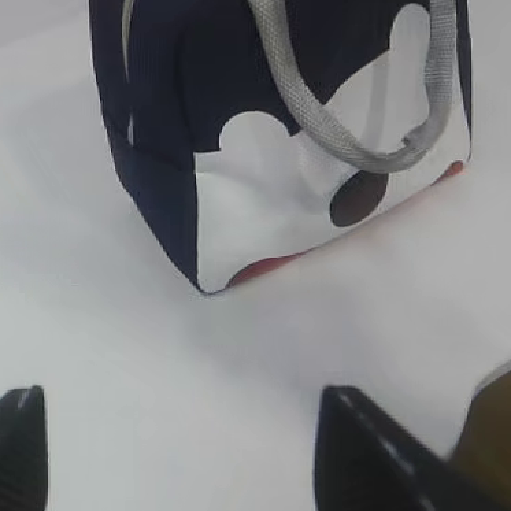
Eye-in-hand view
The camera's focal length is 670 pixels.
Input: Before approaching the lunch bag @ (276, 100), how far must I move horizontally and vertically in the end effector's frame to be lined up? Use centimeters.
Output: right by 5.1, then up by 2.4
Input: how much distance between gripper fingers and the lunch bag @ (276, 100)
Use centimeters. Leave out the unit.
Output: 25.5
